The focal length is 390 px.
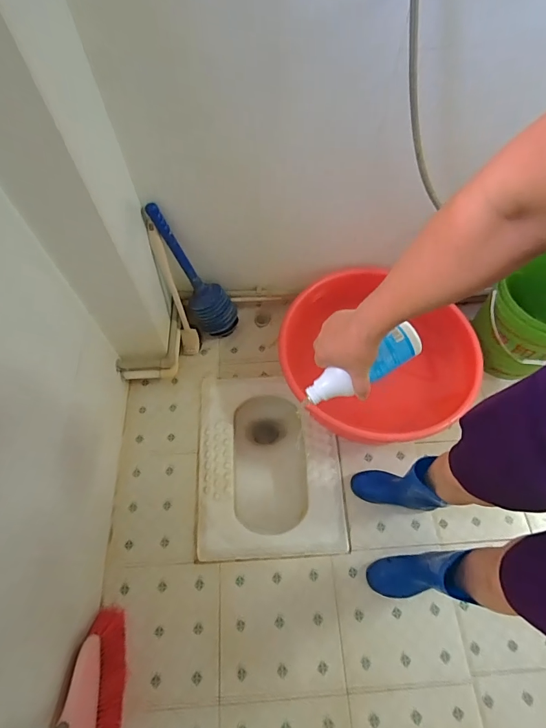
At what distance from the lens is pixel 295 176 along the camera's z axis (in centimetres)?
111.1

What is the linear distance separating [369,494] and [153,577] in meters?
0.586

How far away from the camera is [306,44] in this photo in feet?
2.584

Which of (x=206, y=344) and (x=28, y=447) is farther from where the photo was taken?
(x=206, y=344)

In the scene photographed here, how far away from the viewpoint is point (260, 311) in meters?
1.314

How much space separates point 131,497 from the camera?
3.439 feet

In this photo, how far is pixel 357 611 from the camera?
93.7 cm

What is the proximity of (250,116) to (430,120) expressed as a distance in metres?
0.426

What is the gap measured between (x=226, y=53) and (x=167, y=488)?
1053mm

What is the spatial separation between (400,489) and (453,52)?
0.961 m

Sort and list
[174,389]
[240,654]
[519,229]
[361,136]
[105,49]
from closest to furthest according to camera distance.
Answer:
[519,229] → [105,49] → [240,654] → [361,136] → [174,389]

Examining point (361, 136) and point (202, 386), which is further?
point (202, 386)

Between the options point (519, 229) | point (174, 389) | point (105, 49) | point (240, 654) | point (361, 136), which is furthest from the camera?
point (174, 389)

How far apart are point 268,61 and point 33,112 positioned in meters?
0.522

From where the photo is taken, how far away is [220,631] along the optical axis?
0.916 metres

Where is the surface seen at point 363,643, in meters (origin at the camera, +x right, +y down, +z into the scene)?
(0.213, 0.657, 0.909)

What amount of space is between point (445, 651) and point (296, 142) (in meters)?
1.308

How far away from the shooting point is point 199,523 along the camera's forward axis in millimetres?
1040

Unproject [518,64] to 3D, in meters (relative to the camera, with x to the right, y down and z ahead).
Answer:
(0.497, -0.607, 0.785)

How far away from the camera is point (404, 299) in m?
0.399

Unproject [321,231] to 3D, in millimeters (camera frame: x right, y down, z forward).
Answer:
(153, -423, 1234)

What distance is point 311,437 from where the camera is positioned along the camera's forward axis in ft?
3.694

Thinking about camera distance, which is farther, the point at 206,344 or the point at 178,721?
the point at 206,344
